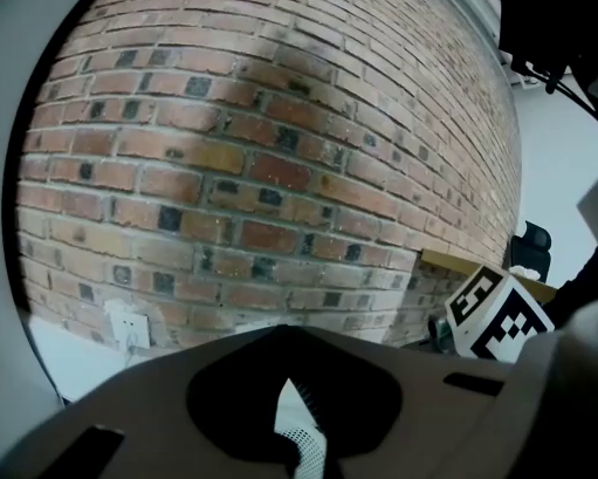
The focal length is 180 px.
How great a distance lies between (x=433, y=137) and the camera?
0.410 m

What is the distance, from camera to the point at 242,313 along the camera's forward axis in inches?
12.85

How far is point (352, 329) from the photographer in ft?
1.435

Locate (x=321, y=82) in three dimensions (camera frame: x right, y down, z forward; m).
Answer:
(0.049, -0.311, 0.285)

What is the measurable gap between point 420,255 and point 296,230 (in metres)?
0.396

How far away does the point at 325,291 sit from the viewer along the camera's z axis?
0.380m

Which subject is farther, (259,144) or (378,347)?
(259,144)

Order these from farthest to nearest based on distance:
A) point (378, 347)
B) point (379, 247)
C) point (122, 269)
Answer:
point (379, 247)
point (122, 269)
point (378, 347)

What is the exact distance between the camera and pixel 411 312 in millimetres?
518

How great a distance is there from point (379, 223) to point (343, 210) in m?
0.106

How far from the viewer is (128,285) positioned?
0.788ft

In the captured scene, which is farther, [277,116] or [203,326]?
[203,326]

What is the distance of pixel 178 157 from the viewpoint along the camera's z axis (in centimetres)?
23.6

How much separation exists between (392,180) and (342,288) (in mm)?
278

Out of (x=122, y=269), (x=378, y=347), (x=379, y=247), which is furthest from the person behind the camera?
(x=379, y=247)

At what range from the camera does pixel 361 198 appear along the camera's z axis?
1.185 feet

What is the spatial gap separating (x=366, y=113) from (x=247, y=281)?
0.432 m

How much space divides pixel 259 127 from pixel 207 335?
0.415m

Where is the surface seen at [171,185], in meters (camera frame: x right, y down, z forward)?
(-0.207, -0.090, 0.242)

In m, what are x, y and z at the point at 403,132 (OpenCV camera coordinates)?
(0.260, -0.262, 0.369)

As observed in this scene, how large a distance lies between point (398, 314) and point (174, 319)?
600mm

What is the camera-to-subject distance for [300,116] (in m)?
0.288

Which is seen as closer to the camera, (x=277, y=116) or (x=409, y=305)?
(x=277, y=116)
